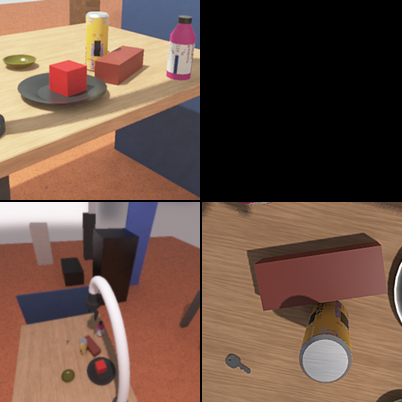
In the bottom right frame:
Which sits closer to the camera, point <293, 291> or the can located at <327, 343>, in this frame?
Closer: the can located at <327, 343>
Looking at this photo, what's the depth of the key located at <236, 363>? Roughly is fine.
Estimated at 0.50 meters.
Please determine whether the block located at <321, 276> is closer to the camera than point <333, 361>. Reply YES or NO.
NO
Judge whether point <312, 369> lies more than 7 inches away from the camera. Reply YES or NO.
YES
